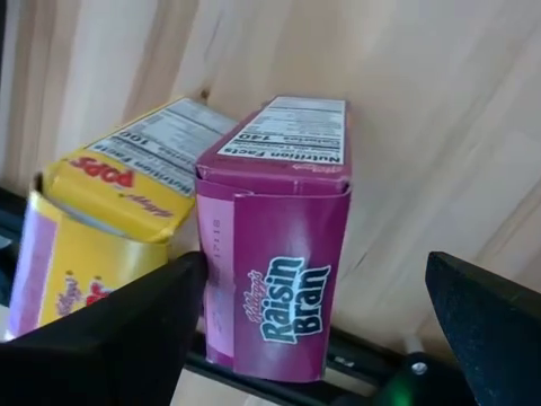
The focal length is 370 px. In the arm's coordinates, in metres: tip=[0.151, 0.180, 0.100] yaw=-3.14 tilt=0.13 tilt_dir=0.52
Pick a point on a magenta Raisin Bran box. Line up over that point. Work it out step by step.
Magenta Raisin Bran box: at (280, 236)
Spot straight below the gripper: (321, 270)
Error right in the image ~ -0.012 m
Error up in the image ~ 0.012 m
Image right, in the arm's axes = (cos(yaw), sin(yaw)) = (cos(-3.14), sin(-3.14)) = (-1.000, -0.002)
Image up, in the arm's axes = (-sin(yaw), cos(yaw)) = (0.002, -1.000)
Move = error right * image right + error up * image up = -0.012 * (-1.000, -0.002) + 0.012 * (0.002, -1.000) = (0.012, -0.012) m
New position = tip + move = (0.151, 0.180) + (0.012, -0.012) = (0.163, 0.168) m
Length of the move = sqrt(0.012**2 + (-0.012)**2) = 0.017 m
Already lined up (within 0.02 m)? 0.017 < 0.02, so yes
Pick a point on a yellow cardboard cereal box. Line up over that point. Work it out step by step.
Yellow cardboard cereal box: at (104, 244)
Spot straight below the gripper: (321, 270)
Error right in the image ~ -0.061 m
Error up in the image ~ 0.011 m
Image right, in the arm's axes = (cos(yaw), sin(yaw)) = (cos(-3.14), sin(-3.14)) = (-1.000, -0.002)
Image up, in the arm's axes = (-sin(yaw), cos(yaw)) = (0.002, -1.000)
Move = error right * image right + error up * image up = -0.061 * (-1.000, -0.002) + 0.011 * (0.002, -1.000) = (0.061, -0.011) m
New position = tip + move = (0.151, 0.180) + (0.061, -0.011) = (0.212, 0.169) m
Length of the move = sqrt(0.061**2 + (-0.011)**2) = 0.062 m
Already lined up (within 0.02 m)? 0.062 >= 0.02, so no
